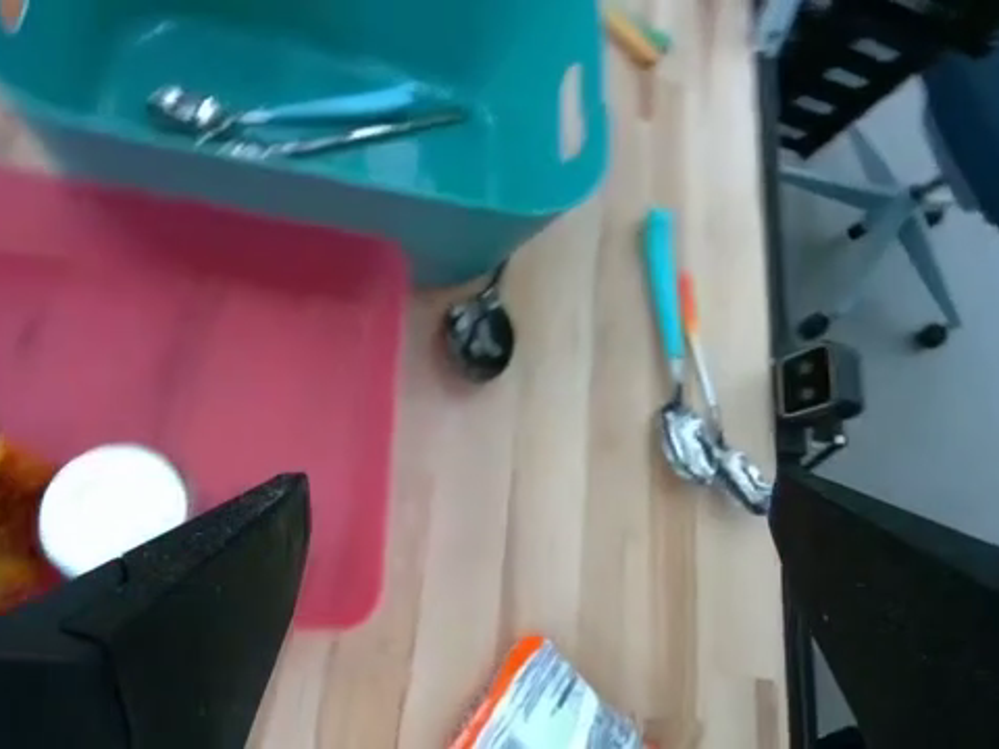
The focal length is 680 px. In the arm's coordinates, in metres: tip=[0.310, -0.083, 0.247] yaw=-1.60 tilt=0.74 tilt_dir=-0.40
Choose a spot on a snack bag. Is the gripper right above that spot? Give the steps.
Snack bag: pixel (540, 710)
Where the gripper would land: (342, 576)
Error right in the image: about 0.093 m
Error up in the image: about -0.062 m
Image right, in the arm's axes = (cos(yaw), sin(yaw)) = (cos(-1.60), sin(-1.60)) = (-0.029, -1.000)
Image up, in the arm's axes = (-sin(yaw), cos(yaw)) = (1.000, -0.029)
Move = error right * image right + error up * image up = 0.093 * (-0.029, -1.000) + (-0.062) * (1.000, -0.029) = (-0.065, -0.091) m
Target = tip + move = (0.310, -0.083) + (-0.065, -0.091) = (0.245, -0.174) m
Distance to move = sqrt((-0.065)^2 + (-0.091)^2) = 0.112 m
Lined up (within 0.02 m)? 0.112 >= 0.02, so no
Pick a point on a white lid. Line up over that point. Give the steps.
White lid: pixel (113, 500)
Where the gripper would land: (342, 576)
Error right in the image: about -0.090 m
Error up in the image: about 0.016 m
Image right, in the arm's axes = (cos(yaw), sin(yaw)) = (cos(-1.60), sin(-1.60)) = (-0.029, -1.000)
Image up, in the arm's axes = (-sin(yaw), cos(yaw)) = (1.000, -0.029)
Move = error right * image right + error up * image up = -0.090 * (-0.029, -1.000) + 0.016 * (1.000, -0.029) = (0.019, 0.090) m
Target = tip + move = (0.310, -0.083) + (0.019, 0.090) = (0.329, 0.007) m
Distance to move = sqrt(0.019^2 + 0.090^2) = 0.092 m
Lined up already (within 0.02 m)? 0.092 >= 0.02, so no
